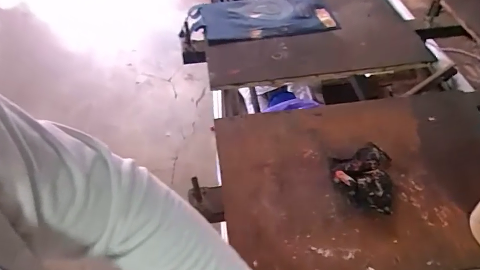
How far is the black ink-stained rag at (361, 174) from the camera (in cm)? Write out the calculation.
Edges: (369, 142), (369, 209)
True size ≈ 12.9 cm
Apparent size = 209 - 142 = 67 px
Focal length ≈ 350 px
Depth = focal length * true size / apparent size = 350 * 12.9 / 67 = 67.4 cm
